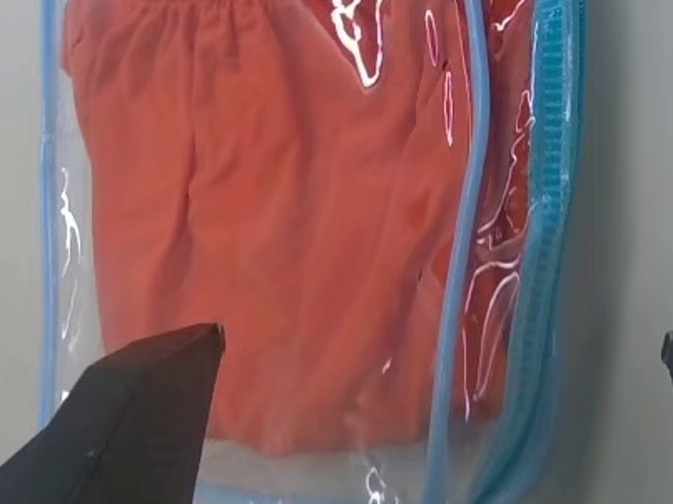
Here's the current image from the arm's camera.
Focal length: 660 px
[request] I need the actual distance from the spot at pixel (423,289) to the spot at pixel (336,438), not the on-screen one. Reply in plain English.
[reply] I get 44 mm.
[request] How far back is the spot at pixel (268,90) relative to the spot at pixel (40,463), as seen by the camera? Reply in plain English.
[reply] My estimate is 107 mm.
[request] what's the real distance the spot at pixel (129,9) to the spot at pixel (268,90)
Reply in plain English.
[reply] Looks like 63 mm.
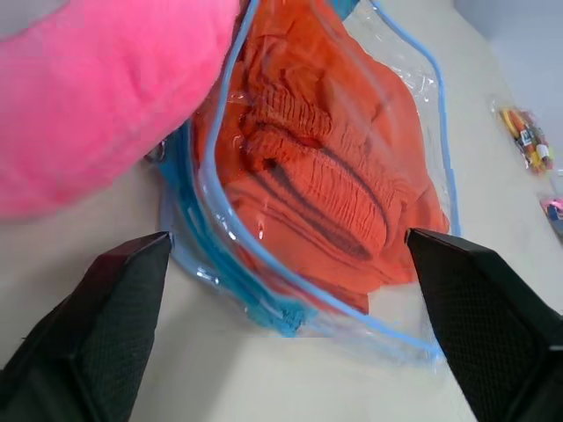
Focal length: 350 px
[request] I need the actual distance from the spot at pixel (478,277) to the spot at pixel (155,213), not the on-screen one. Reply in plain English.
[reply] I get 110 mm.
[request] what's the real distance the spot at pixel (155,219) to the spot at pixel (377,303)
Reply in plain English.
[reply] Looks like 123 mm.
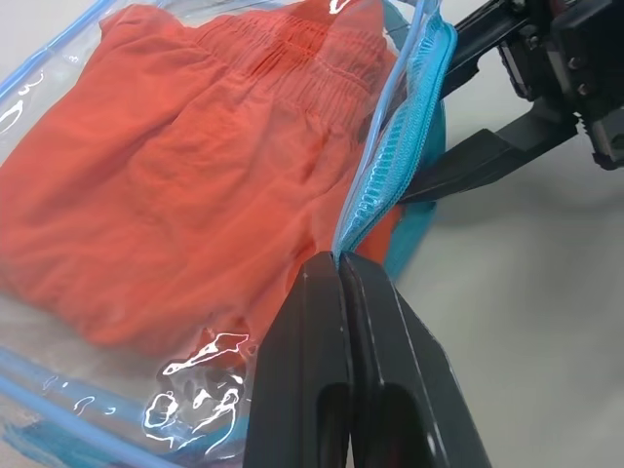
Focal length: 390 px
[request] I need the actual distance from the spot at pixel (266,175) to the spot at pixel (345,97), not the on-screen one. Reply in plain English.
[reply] I get 50 mm.
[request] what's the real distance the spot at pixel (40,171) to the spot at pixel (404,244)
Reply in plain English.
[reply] Looks like 167 mm.
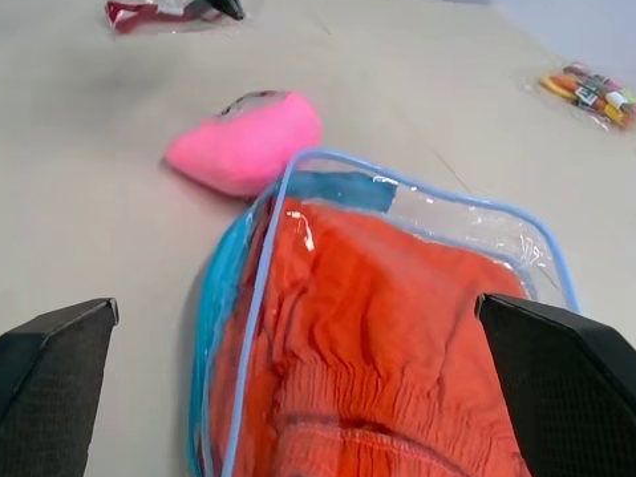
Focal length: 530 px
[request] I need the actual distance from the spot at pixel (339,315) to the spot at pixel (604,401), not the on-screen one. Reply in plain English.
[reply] I get 180 mm.
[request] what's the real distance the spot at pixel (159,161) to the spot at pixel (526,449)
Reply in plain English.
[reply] Looks like 299 mm.
